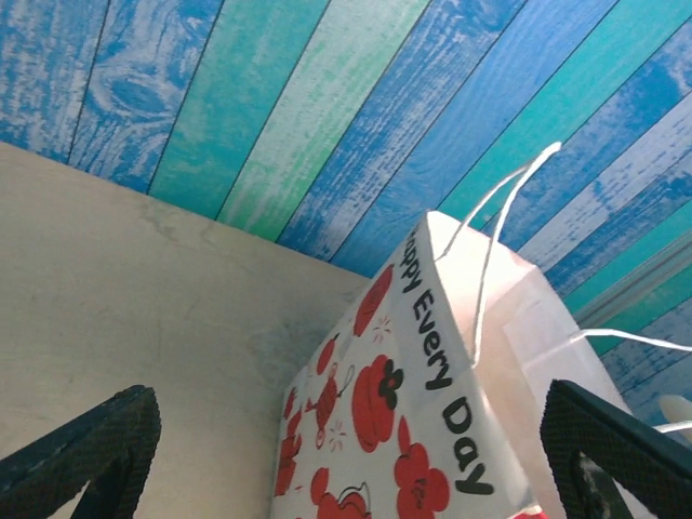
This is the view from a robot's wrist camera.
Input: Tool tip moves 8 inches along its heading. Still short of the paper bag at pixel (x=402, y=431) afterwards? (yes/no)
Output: No
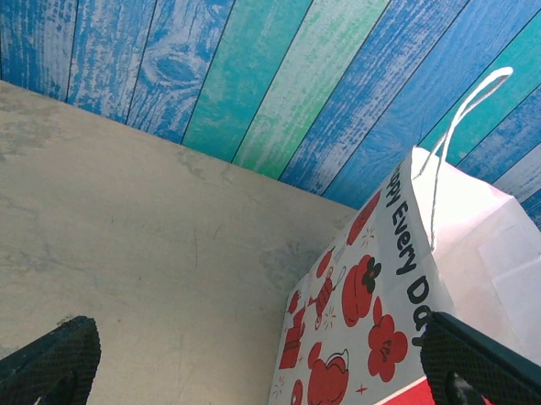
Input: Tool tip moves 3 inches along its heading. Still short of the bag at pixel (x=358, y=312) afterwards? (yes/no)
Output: Yes
